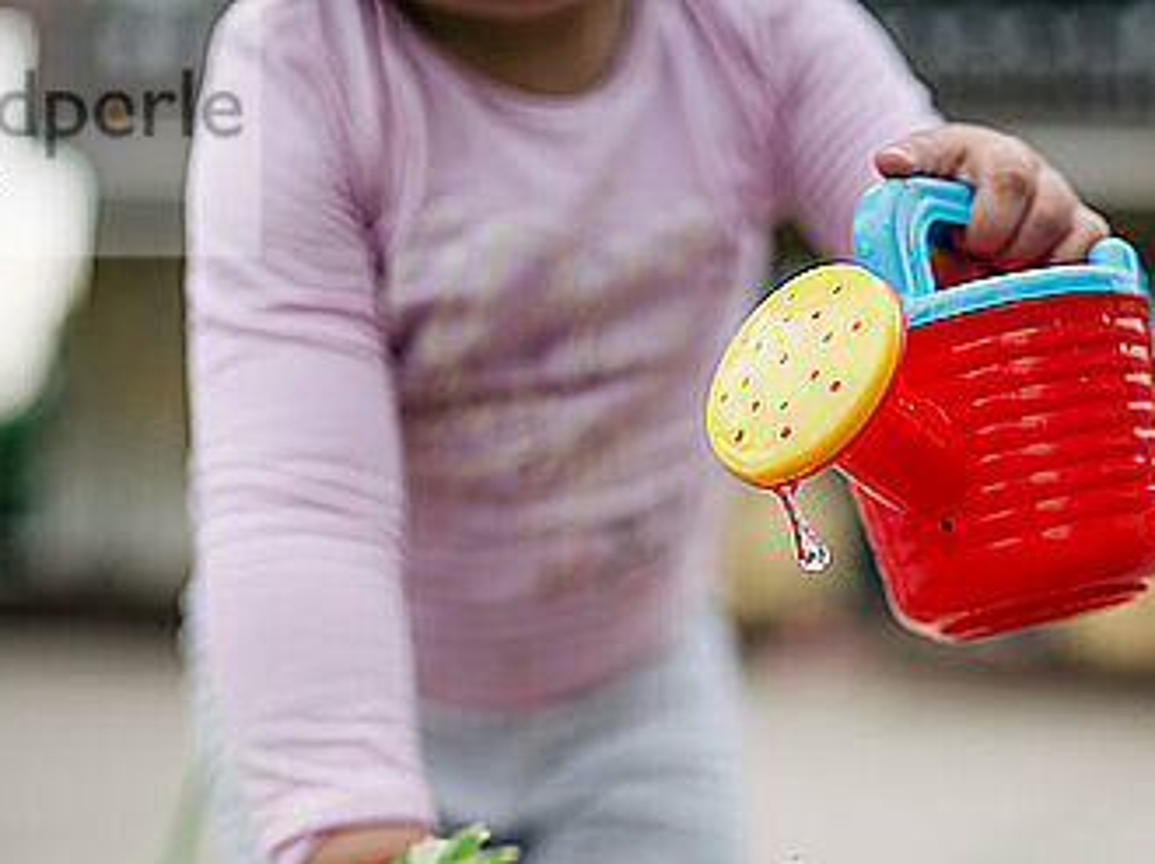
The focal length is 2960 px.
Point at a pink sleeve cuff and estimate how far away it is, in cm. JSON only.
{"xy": [330, 820], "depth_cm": 107.0}
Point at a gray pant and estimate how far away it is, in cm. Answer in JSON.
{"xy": [575, 799], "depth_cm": 145.3}
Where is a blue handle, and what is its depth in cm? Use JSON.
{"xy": [950, 204], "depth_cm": 101.5}
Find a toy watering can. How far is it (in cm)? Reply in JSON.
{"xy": [960, 421], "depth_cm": 97.5}
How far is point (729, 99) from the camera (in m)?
1.29
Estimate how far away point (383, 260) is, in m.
1.22
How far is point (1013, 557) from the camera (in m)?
0.99
